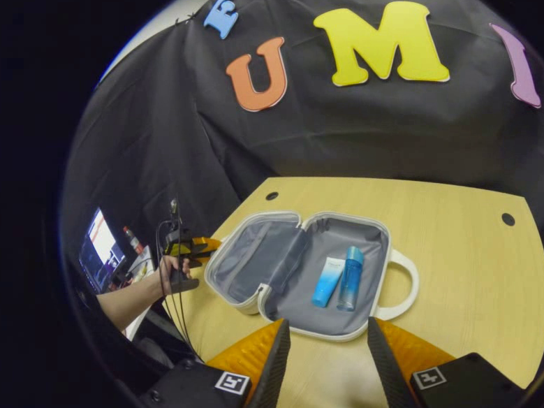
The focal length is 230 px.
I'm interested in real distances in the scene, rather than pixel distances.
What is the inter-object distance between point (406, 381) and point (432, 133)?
740 mm

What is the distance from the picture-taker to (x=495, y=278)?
0.902 feet

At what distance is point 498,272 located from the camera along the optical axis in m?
0.28

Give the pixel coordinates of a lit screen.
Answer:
(100, 244)

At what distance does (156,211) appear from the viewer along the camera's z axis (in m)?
1.11

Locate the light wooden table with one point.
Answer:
(471, 262)

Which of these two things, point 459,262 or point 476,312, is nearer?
point 476,312

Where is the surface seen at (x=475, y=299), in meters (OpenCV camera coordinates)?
(0.382, 0.194, 0.268)

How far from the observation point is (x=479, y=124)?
43.2cm

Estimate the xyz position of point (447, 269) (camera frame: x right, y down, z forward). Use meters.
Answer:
(0.363, 0.145, 0.358)

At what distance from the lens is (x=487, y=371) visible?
0.109ft

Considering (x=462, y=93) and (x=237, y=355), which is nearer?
(x=237, y=355)

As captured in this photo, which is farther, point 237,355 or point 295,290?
point 295,290

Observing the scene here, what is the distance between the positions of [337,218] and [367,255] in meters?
0.12

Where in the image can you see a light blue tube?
(327, 283)

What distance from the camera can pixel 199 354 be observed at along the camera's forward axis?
0.42 meters

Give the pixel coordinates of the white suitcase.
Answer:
[241, 297]

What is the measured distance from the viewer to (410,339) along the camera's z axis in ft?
0.29

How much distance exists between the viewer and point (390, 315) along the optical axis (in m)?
0.32

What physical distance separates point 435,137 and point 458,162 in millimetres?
123

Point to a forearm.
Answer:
(126, 302)

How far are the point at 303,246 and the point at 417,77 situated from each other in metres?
0.63
